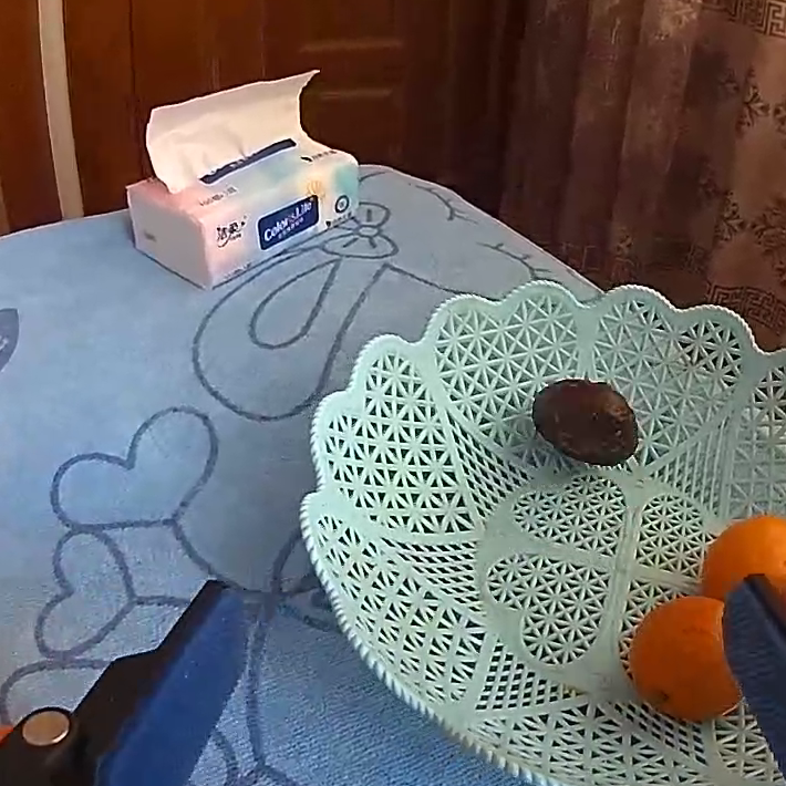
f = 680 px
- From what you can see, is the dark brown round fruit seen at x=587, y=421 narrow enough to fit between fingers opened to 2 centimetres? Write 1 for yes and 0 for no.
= 0
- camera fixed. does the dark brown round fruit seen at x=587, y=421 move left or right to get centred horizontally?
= left
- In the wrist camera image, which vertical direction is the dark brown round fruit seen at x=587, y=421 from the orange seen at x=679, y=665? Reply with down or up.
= up
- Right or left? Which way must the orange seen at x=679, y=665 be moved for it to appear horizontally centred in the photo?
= left
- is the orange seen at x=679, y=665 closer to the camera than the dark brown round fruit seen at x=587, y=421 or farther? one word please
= closer
